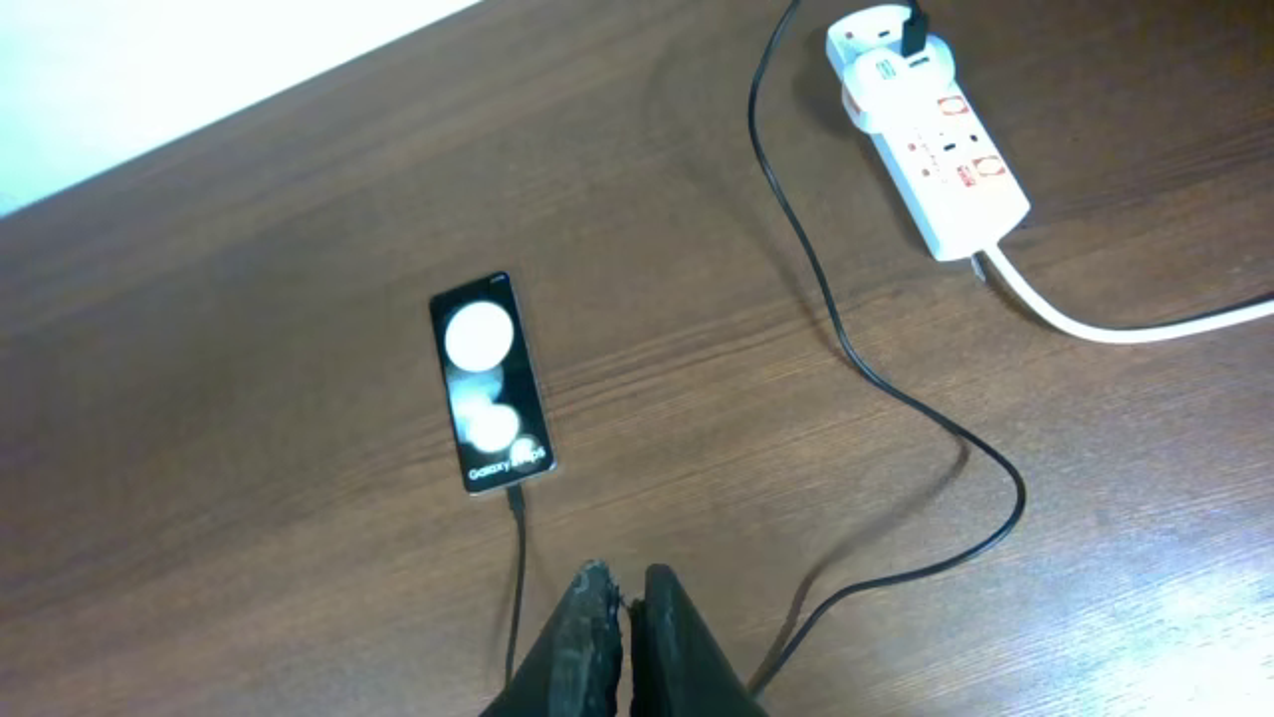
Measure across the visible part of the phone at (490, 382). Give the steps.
True span ≈ 6.9 cm
Edge pixels: (448, 392), (533, 372)
Span in the image = √((533 - 448)² + (392 - 372)²) = 87 px
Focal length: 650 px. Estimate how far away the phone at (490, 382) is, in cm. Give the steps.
Distance from the camera = focal length · true span / span in the image = 650 · 6.9 / 87 = 51.6 cm
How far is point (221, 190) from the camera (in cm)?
61.9
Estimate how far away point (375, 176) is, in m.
0.584
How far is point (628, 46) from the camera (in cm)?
56.8
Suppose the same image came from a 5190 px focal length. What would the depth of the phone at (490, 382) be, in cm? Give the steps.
Distance from the camera = focal length · true span / span in the image = 5190 · 6.9 / 87 = 411.6 cm
